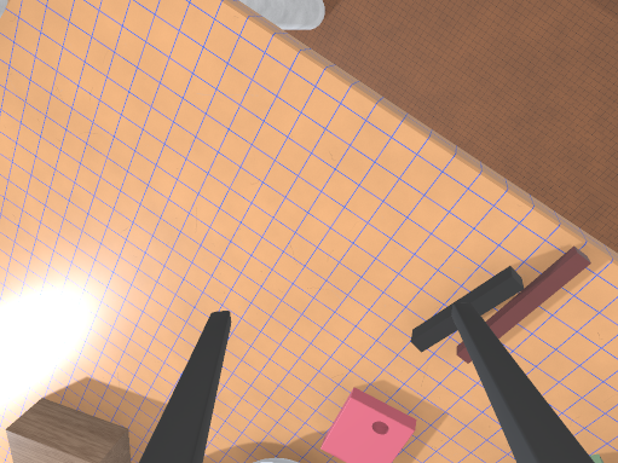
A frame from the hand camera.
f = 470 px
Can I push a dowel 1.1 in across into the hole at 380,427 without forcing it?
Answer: Nope.
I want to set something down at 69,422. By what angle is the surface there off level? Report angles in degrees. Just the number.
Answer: 90
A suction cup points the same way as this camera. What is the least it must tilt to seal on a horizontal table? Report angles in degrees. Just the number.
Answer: 29
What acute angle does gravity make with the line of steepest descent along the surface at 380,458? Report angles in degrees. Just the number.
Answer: 90
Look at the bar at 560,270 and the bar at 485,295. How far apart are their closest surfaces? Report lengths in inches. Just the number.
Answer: 0.3
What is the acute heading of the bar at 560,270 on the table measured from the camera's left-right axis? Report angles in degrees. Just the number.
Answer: 56
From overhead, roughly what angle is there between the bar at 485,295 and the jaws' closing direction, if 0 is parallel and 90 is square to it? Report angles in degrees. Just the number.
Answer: 45
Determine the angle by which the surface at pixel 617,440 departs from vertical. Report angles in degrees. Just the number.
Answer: 90
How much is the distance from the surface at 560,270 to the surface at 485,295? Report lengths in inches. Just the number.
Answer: 2.1
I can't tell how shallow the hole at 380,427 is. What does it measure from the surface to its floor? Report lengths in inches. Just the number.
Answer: 0.4
